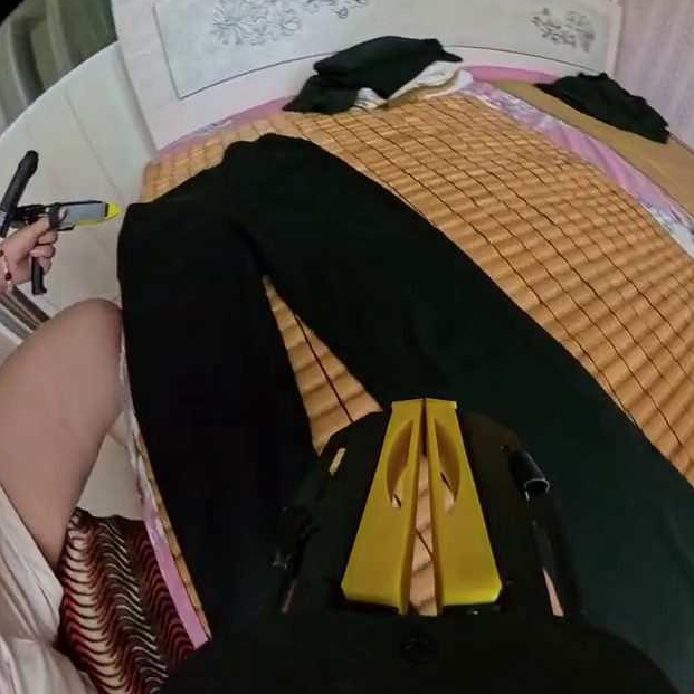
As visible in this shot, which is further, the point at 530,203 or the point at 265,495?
the point at 530,203

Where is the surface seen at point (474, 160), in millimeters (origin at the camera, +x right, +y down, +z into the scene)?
(207, -344, 492)

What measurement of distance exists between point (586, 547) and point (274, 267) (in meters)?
0.417

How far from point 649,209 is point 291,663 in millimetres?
801

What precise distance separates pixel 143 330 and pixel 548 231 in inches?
21.20

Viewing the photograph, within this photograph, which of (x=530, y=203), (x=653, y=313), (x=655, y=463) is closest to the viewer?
(x=655, y=463)

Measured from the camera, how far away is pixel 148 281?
39.1cm

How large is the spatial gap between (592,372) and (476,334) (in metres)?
0.134

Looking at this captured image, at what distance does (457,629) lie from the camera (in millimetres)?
37

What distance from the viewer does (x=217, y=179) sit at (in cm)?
50.3

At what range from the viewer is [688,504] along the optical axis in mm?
156

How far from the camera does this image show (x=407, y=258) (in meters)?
0.344

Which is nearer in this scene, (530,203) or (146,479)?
(146,479)

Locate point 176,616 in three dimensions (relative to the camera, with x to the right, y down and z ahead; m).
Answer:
(-0.176, 0.230, 0.204)

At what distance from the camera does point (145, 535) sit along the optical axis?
24.5cm

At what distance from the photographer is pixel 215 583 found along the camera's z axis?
0.687 feet

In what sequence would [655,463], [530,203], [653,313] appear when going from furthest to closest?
[530,203]
[653,313]
[655,463]

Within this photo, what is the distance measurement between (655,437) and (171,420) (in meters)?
0.492

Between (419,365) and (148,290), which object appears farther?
(148,290)

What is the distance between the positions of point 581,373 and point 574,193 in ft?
1.283

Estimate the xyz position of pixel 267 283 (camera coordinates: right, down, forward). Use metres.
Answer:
(-0.093, -0.074, 0.366)

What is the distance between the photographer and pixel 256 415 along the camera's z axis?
27.6 centimetres

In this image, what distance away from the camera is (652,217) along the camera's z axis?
1.334ft
